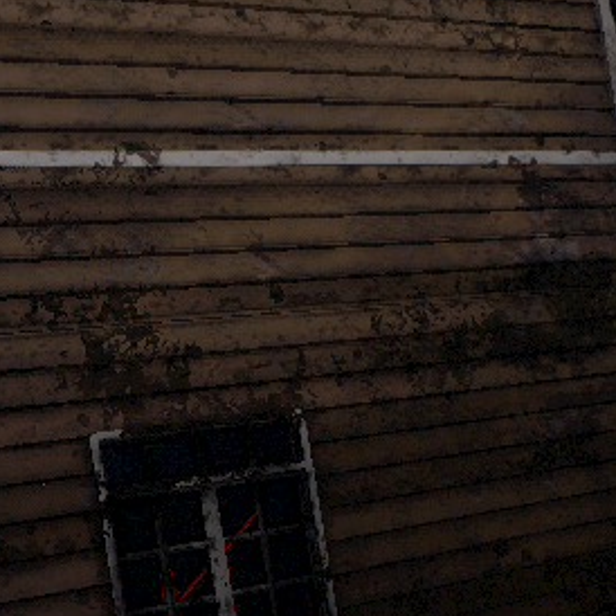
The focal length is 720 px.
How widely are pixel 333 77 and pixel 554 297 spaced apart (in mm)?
2275

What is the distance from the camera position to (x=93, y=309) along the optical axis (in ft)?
13.8

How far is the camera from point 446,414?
523cm

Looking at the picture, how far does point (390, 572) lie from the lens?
15.4ft

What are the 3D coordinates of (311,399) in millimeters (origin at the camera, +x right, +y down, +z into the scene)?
(18, 602, 4752)

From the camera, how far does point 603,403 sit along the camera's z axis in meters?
5.96

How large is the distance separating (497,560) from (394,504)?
0.90 metres

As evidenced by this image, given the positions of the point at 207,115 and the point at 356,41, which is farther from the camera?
the point at 356,41

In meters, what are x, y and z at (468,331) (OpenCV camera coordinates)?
(1.10, 0.22, 5.53)

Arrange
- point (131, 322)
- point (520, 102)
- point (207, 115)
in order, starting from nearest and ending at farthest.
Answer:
point (131, 322)
point (207, 115)
point (520, 102)

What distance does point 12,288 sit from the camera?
157 inches

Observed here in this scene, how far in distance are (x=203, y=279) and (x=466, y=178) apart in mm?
2253

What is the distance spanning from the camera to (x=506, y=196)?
6013mm

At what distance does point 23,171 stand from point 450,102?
3.20m

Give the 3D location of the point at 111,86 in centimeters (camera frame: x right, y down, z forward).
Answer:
(-123, -134, 467)

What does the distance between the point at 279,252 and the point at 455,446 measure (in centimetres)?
180

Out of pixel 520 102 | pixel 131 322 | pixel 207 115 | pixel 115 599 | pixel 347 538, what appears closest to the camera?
pixel 115 599

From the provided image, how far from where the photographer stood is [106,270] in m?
4.32

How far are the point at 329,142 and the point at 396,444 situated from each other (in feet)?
6.87

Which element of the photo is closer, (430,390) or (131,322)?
(131,322)

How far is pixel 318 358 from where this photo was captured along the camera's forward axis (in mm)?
4865

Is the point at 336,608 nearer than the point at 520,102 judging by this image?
Yes

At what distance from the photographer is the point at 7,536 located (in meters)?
3.59
